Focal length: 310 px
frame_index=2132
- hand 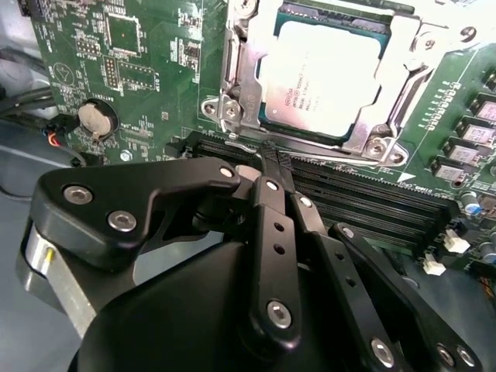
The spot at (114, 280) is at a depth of 69 millimeters.
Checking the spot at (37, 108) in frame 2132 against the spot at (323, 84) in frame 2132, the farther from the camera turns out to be the spot at (37, 108) in frame 2132.
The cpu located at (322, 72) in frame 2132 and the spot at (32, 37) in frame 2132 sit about 166 millimeters from each other.
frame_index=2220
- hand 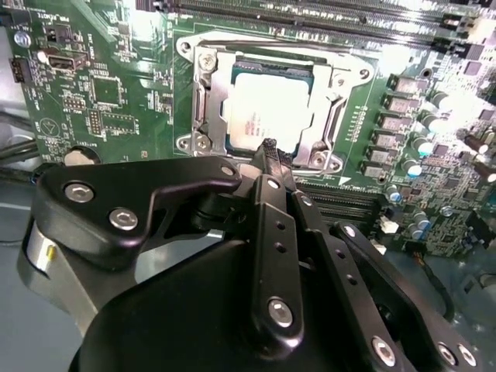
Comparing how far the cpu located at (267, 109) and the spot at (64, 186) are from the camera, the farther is the cpu located at (267, 109).
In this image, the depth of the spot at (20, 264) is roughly 80 millimeters.
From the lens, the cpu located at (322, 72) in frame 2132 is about 124 millimeters away.
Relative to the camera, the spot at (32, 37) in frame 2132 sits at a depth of 174 millimeters.
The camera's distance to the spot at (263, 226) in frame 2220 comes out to 88 millimeters.
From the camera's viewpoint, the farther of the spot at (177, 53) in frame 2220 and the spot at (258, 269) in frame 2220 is the spot at (177, 53) in frame 2220.
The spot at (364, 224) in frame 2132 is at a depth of 175 millimeters.
